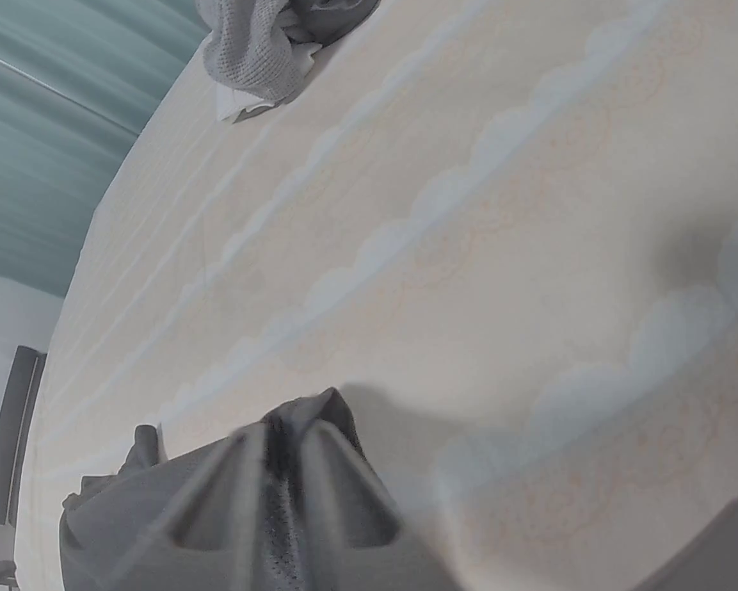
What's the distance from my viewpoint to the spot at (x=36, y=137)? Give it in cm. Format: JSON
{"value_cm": 91}
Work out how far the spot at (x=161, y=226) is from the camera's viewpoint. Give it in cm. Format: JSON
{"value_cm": 31}
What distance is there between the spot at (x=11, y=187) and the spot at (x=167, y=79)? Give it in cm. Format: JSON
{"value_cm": 111}
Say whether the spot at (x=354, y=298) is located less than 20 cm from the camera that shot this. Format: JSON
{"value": true}
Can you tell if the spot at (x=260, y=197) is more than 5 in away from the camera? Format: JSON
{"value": true}
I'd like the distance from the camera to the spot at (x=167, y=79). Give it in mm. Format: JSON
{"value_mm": 1025}
